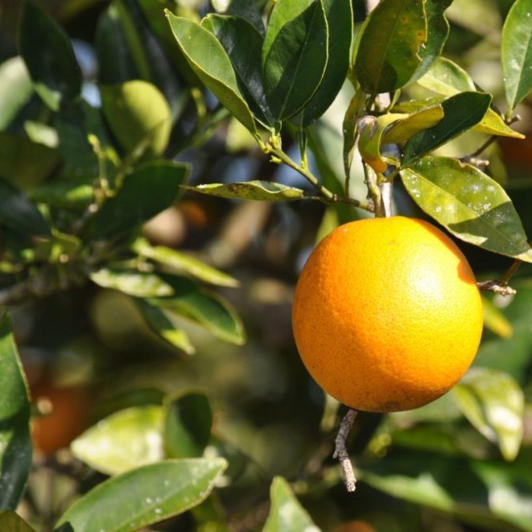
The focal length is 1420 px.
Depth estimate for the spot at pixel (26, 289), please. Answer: approx. 655 mm
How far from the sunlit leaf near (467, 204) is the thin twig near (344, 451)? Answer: approx. 103 mm
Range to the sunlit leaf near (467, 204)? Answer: approx. 527 mm
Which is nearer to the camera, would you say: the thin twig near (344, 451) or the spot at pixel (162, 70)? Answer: the thin twig near (344, 451)
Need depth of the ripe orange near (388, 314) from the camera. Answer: approx. 494 mm
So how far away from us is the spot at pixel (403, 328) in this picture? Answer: approx. 493 mm
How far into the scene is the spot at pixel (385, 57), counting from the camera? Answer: approx. 517 mm
